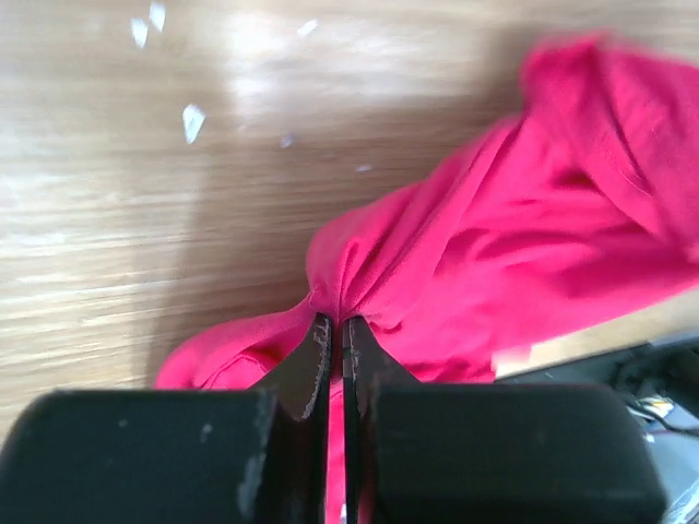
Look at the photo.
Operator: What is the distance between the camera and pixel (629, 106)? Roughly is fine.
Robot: About 22 centimetres
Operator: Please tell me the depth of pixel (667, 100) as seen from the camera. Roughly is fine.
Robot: About 22 centimetres
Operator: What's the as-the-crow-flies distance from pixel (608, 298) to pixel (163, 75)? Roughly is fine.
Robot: About 27 centimetres
